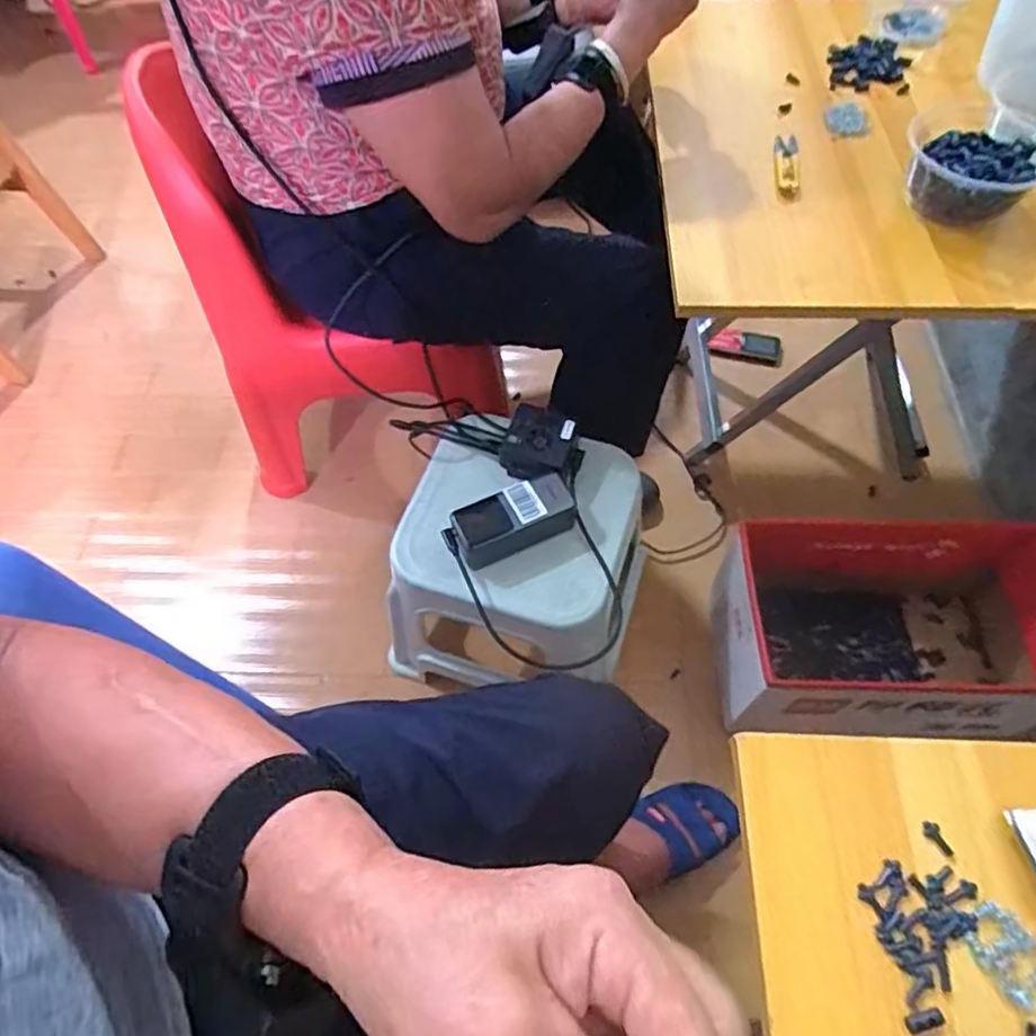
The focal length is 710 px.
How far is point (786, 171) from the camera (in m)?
0.765
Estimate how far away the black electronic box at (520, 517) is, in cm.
77.7
